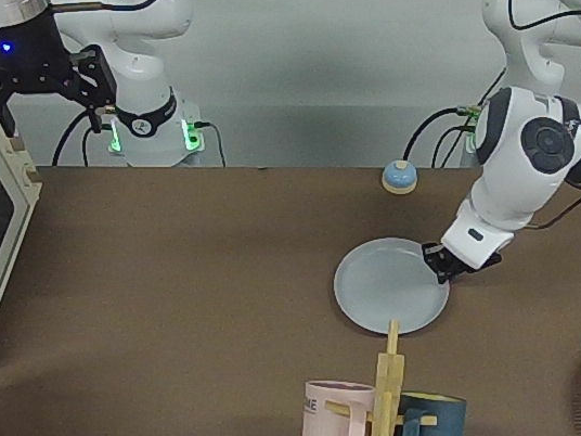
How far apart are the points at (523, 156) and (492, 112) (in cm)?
10.1
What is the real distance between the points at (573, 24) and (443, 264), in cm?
49.8
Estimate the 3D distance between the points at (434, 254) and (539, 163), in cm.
26.3
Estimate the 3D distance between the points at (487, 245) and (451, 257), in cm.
12.9
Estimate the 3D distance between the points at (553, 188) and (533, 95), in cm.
13.5
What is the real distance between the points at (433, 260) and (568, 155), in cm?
28.2
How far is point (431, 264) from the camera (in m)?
1.01
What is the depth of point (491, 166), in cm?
82.6
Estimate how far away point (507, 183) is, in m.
0.80
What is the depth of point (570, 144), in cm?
78.1
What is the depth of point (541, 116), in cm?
78.7
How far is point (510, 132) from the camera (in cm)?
80.9
